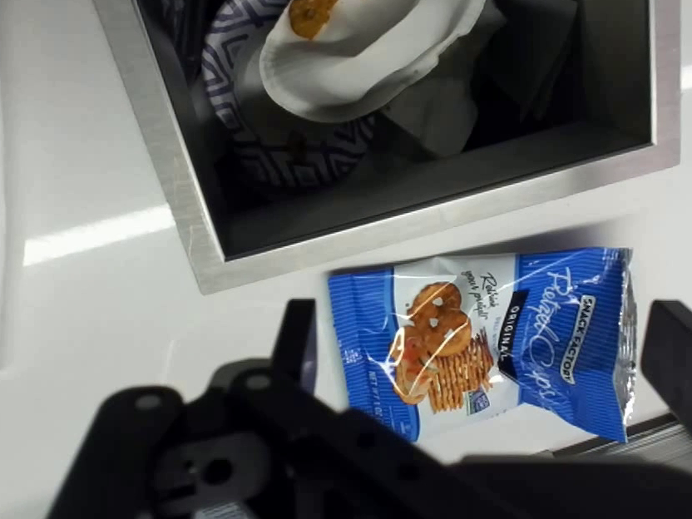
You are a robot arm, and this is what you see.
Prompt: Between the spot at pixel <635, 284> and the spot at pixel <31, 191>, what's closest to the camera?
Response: The spot at pixel <31, 191>

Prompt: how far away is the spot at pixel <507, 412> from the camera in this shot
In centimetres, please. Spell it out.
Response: Forty-one centimetres

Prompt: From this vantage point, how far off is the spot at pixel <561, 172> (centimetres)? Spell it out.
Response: Thirty-five centimetres

